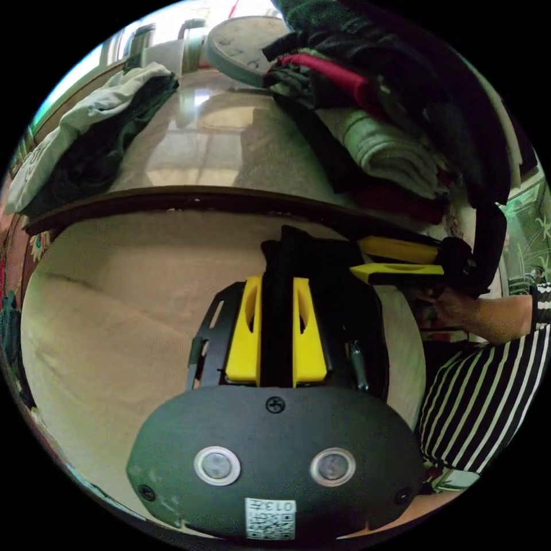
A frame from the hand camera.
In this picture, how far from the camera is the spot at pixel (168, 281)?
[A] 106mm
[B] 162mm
A
